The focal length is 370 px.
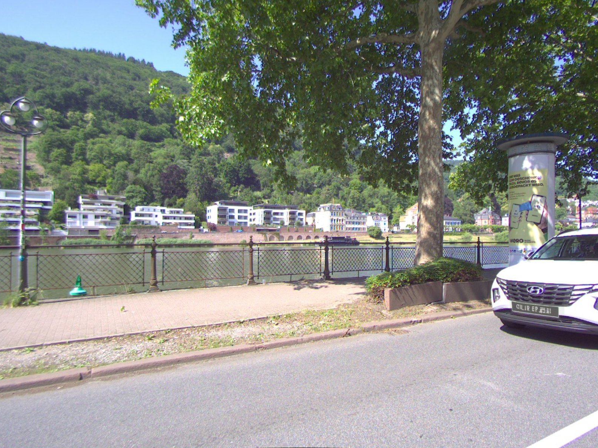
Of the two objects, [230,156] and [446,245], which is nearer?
[230,156]

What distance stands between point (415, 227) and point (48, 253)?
8.33 m

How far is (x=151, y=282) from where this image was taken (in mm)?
8799

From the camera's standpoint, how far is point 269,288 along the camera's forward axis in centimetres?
902

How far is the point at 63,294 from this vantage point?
8031 mm

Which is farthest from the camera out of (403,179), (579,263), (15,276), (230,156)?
(403,179)

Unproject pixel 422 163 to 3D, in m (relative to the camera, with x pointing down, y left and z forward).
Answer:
(-1.40, -2.99, 8.87)

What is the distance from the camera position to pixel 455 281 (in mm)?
8038

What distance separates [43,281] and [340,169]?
12.9m

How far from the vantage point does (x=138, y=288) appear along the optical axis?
28.9 feet

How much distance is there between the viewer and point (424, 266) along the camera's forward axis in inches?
303

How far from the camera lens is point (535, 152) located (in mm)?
10654

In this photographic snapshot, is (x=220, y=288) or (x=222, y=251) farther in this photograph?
(x=222, y=251)

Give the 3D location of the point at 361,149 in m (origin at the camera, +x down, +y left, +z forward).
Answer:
(-3.24, -2.84, 16.66)

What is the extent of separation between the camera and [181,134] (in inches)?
335

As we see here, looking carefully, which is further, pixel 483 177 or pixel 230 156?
pixel 483 177

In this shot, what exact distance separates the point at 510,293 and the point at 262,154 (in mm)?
5998

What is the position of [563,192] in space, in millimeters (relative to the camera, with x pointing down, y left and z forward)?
(-1736, -15112, 20886)

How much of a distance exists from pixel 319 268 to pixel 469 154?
51.4 ft

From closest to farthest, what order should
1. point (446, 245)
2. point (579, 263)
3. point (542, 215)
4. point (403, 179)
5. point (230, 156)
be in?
point (579, 263), point (230, 156), point (542, 215), point (446, 245), point (403, 179)

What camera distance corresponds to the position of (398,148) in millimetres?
17464

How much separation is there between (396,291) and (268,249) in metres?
4.34

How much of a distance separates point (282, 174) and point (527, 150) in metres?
7.22
